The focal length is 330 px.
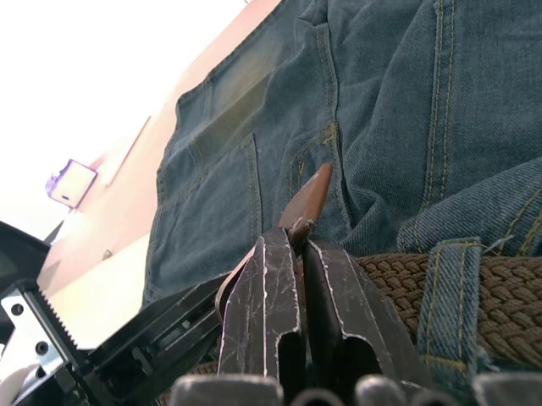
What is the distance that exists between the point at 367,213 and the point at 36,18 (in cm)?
96.5

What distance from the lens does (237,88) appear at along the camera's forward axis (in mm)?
398

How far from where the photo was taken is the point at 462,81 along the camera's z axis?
0.568 feet

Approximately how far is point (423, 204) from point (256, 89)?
0.245 metres

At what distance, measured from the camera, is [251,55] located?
1.368ft

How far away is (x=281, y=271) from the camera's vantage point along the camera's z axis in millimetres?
71

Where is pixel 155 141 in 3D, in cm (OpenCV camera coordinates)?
(-19.9, -10.3, 56.5)

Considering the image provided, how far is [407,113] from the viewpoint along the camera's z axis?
18.2 cm

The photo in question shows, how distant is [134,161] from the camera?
0.593 metres

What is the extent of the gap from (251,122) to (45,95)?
2.853 feet

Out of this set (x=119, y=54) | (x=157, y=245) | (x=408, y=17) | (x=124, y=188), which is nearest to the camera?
(x=408, y=17)

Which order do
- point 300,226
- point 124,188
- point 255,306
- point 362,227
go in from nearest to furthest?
1. point 255,306
2. point 300,226
3. point 362,227
4. point 124,188

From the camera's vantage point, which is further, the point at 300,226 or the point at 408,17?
the point at 408,17

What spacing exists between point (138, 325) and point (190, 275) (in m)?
0.125

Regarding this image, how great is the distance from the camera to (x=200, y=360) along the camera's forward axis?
5.66 inches

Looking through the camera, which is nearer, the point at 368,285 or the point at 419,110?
the point at 368,285

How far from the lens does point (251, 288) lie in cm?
6.8

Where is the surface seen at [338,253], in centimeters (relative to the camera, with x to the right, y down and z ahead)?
(1.5, 1.2, 7.8)

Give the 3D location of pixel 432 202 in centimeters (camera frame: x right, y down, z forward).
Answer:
(7.2, 0.0, 15.0)

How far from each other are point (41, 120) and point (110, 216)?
2.146 ft

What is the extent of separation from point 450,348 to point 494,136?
10.3 centimetres

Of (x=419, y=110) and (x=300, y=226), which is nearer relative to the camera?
(x=300, y=226)

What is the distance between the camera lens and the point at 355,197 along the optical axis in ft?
0.587
